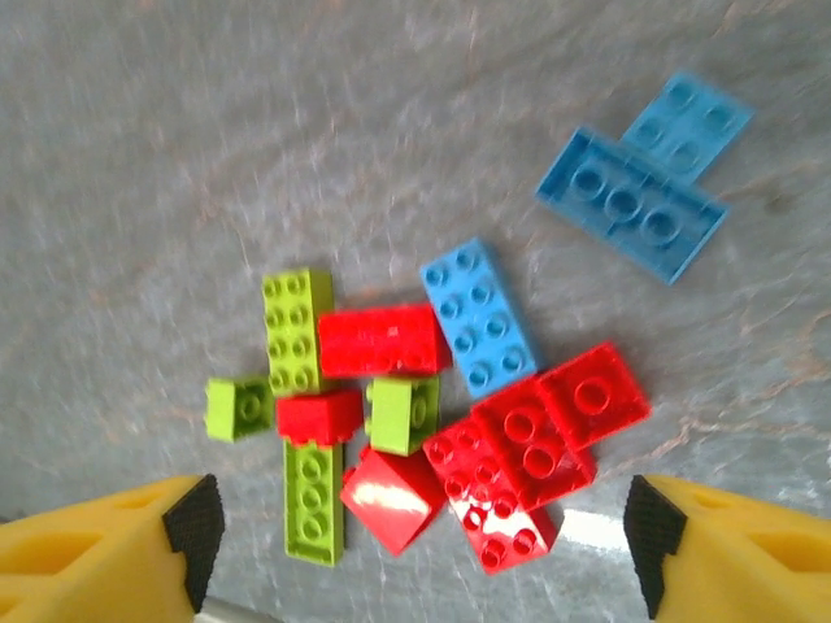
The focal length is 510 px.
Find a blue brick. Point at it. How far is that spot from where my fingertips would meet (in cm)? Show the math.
Where the fingertips would meet: at (422, 498), depth ~ 9.3 cm
Blue brick: at (478, 317), depth ~ 22.0 cm
Ahead = object depth - fingertip depth = 22.0 - 9.3 = 12.7 cm
Right of the fingertips ~ 2.4 cm
Down from the fingertips ~ -3.1 cm
Straight-line distance = sqrt(ahead**2 + right**2 + down**2) = sqrt(12.7**2 + 2.4**2 + (-3.1)**2) = 13.3 cm
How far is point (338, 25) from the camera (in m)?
0.28
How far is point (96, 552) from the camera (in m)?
0.06
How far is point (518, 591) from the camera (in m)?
0.23
